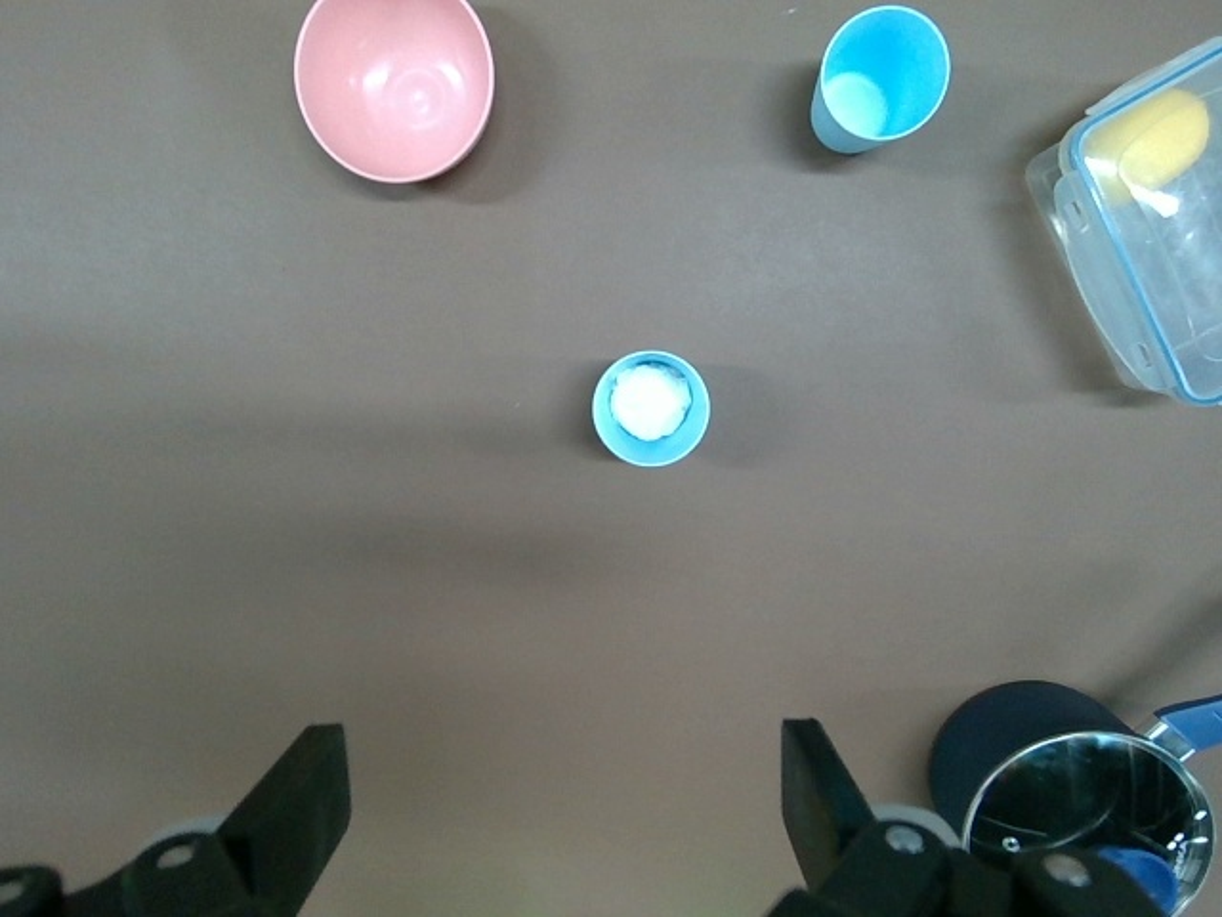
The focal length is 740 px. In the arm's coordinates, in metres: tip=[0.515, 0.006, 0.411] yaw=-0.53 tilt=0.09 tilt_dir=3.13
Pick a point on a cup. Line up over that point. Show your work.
Cup: at (659, 449)
Spot straight below the gripper: (636, 461)
Error right in the picture: about 0.016 m
Error up in the picture: about 0.006 m
Picture right, in the arm's axes = (cos(yaw), sin(yaw)) = (cos(-0.53), sin(-0.53)) = (0.863, -0.506)
Picture up, in the arm's axes = (-sin(yaw), cos(yaw)) = (0.506, 0.863)
Move = error right * picture right + error up * picture up = 0.016 * (0.863, -0.506) + 0.006 * (0.506, 0.863) = (0.017, -0.003) m
Target = tip + move = (0.515, 0.006) + (0.017, -0.003) = (0.532, 0.003) m
Distance to move = sqrt(0.017^2 + (-0.003)^2) = 0.017 m
Lined up before the move (within 0.02 m)? 0.017 < 0.02, so yes
